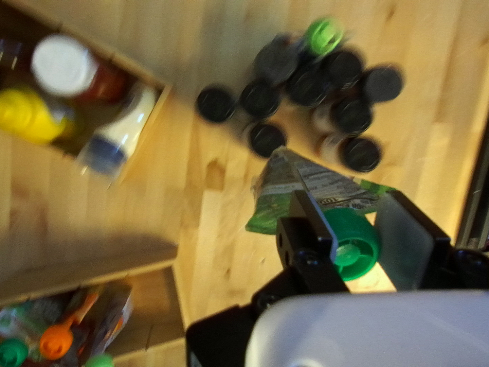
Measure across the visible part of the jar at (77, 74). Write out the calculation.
Real span ≈ 5.1 cm
Edges: (63, 97), (91, 53)
Span in pixels = √((91 - 63)² + (97 - 53)²) = 52 px
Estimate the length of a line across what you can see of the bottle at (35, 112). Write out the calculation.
Real span ≈ 4.9 cm
Edges: (24, 138), (42, 96)
Span in pixels = √((42 - 24)² + (138 - 96)²) = 46 px
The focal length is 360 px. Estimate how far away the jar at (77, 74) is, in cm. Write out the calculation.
Distance from the camera = focal length × real span / span in pixels = 360 × 5.1 / 52 = 35.3 cm
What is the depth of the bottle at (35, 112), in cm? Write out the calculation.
Distance from the camera = focal length × real span / span in pixels = 360 × 4.9 / 46 = 38.3 cm
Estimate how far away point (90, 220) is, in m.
0.532
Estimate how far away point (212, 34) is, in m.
0.483
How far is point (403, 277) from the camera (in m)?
0.135
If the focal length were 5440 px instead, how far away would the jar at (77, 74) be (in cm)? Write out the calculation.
Distance from the camera = focal length × real span / span in pixels = 5440 × 5.1 / 52 = 533.5 cm
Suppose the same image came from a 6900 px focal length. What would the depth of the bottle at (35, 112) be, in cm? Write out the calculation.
Distance from the camera = focal length × real span / span in pixels = 6900 × 4.9 / 46 = 735.0 cm
